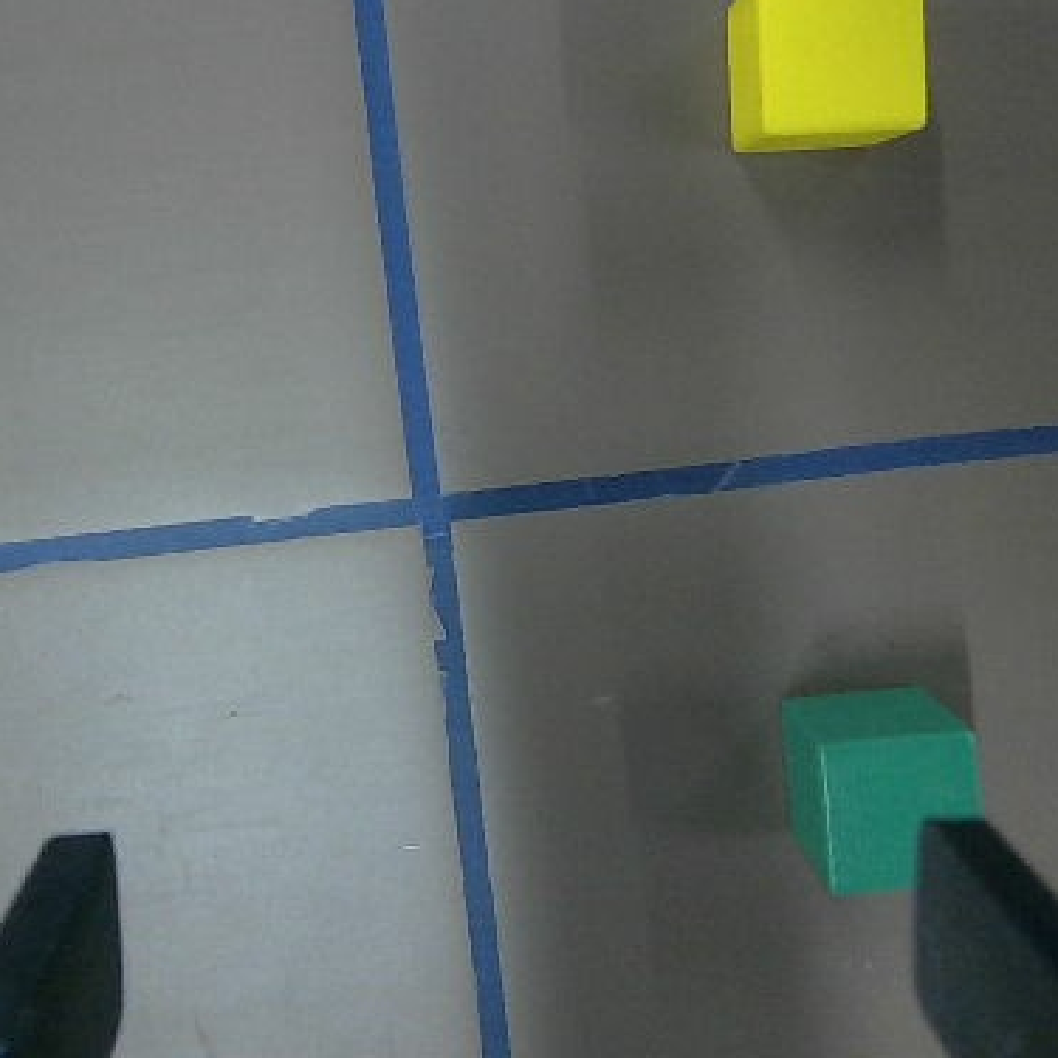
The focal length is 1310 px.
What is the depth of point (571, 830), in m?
0.462
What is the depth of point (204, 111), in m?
0.449
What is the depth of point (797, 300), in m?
0.447
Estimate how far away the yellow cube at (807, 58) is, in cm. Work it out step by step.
Physical size ≈ 6.3 cm
Endpoints: (725, 62), (925, 53)
Size in the image = √((925 − 725)² + (62 − 53)²) = 200 px
Depth = focal length × physical size / size in the image = 1310 × 6.3 / 200 = 41.3 cm
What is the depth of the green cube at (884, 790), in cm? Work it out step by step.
Physical size ≈ 6.6 cm
Endpoints: (874, 688), (894, 890)
Size in the image = √((894 − 874)² + (890 − 688)²) = 203 px
Depth = focal length × physical size / size in the image = 1310 × 6.6 / 203 = 42.6 cm
